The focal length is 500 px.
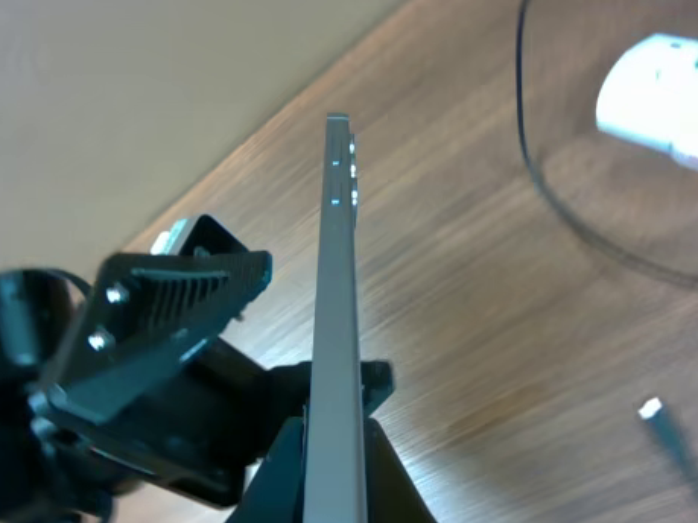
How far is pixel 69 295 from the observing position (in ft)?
0.887

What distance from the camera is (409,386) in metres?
0.407

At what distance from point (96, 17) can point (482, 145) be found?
34.3 centimetres

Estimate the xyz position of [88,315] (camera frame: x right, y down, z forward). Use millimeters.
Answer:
(-96, 20, 178)

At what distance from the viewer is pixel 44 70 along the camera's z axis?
1.379 feet

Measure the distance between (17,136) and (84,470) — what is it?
0.384 m

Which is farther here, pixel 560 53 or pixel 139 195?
pixel 139 195

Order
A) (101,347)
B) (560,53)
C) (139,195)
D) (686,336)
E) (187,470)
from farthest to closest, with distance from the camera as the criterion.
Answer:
(139,195), (560,53), (686,336), (187,470), (101,347)

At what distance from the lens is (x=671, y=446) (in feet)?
1.024

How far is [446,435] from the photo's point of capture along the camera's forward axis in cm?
38.3

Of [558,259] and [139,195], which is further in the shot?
[139,195]

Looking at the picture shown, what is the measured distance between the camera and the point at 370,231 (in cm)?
46.1

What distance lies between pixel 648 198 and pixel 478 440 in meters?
0.213

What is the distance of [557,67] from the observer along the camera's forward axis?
16.07 inches

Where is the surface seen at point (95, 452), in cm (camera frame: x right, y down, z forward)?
(-10.4, 7.8, 19.8)

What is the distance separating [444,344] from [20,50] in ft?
1.400

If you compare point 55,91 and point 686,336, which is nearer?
point 686,336

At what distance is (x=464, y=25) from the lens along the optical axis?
46.3cm

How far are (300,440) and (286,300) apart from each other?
41.5 centimetres

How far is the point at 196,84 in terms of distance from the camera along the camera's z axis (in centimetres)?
49.7

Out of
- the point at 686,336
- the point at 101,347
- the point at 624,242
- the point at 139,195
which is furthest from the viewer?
the point at 139,195

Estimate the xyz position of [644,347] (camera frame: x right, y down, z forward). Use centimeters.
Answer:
(19.6, 5.7, 33.3)

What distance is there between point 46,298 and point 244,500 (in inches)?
9.62
